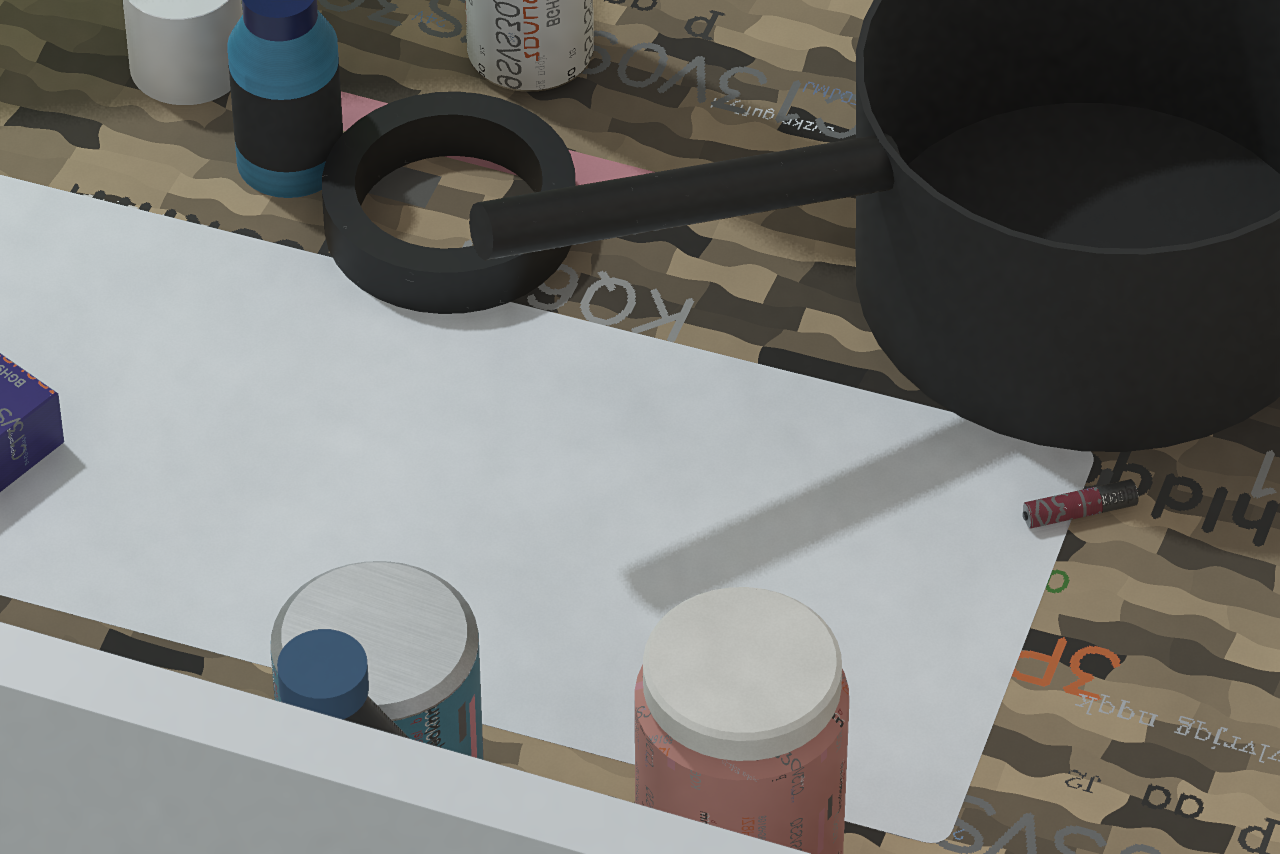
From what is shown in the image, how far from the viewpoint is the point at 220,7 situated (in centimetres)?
223.1

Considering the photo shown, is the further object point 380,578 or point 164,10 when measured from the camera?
point 164,10

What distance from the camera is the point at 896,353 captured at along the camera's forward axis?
2156 millimetres

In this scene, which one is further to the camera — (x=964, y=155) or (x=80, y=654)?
(x=964, y=155)

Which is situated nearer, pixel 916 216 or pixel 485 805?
pixel 485 805

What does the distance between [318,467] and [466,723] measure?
0.219m

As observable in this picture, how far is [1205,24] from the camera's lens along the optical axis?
2209 millimetres

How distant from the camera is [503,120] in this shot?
222.2cm

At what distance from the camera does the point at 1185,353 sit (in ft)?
6.867

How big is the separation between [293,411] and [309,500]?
4.7 centimetres

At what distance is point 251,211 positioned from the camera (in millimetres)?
2222

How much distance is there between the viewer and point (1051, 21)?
2.222 metres

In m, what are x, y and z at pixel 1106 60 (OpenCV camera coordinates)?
(0.192, -0.151, 2.239)

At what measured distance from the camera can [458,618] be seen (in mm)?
1933

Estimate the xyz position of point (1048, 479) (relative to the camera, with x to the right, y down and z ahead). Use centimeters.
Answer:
(15.9, 2.0, 212.3)

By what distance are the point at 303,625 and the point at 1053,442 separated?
352mm

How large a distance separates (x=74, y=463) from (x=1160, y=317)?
0.427 metres

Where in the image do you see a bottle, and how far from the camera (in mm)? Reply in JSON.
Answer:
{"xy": [284, 95], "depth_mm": 2183}
